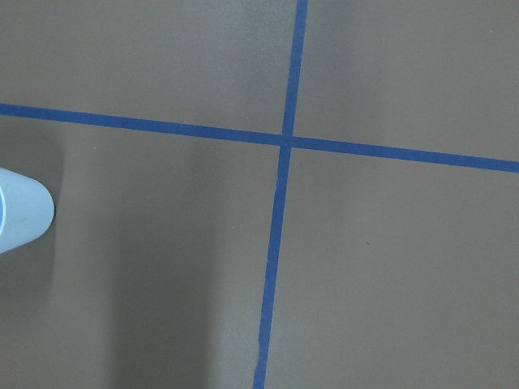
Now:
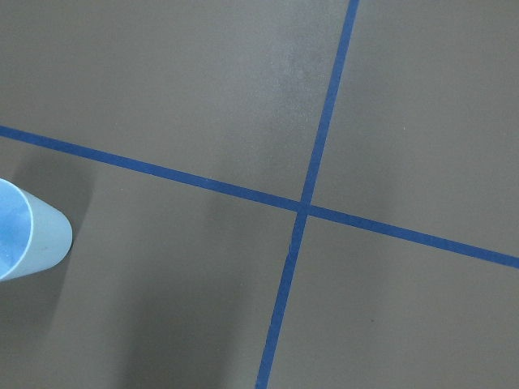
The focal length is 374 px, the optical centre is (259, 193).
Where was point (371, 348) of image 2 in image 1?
[369, 270]
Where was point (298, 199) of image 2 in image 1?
[280, 132]
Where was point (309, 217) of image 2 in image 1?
[293, 149]
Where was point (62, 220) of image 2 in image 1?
[37, 187]
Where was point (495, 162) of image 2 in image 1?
[483, 63]
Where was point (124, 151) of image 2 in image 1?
[89, 106]
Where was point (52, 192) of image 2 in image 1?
[23, 161]
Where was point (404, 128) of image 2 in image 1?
[383, 39]
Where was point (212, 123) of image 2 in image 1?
[176, 63]
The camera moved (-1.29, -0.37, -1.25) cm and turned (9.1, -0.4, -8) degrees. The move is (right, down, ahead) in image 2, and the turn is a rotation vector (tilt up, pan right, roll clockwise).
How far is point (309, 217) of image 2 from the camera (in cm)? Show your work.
Match in image 1: (293, 149)
Lens distortion: small
Corrected for the turn = (293, 149) rotated by (-9.1, 0.4, 8) degrees = (297, 214)
Shift in x = 297 - 309 = -12 px
Pixels from centre = 297 - 259 = 38 px
Depth = (focal length × move right - pixels from centre × move ahead) / shift = (374 × (-1.29) - 38 × (-1.25)) / (-12) = (-482.46 - (-47.5)) / (-12) = -434.96 / (-12) = 36.2 cm
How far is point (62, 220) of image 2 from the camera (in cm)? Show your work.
Match in image 1: (37, 187)
Lens distortion: small
Corrected for the turn = (37, 187) rotated by (-9.1, 0.4, 8) degrees = (39, 216)
Shift in x = 39 - 62 = -23 px
Pixels from centre = 39 - 259 = -220 px
Depth = (focal length × move right - pixels from centre × move ahead) / shift = (374 × (-1.29) - (-220) × (-1.25)) / (-23) = (-482.46 - 275) / (-23) = -757.46 / (-23) = 32.9 cm
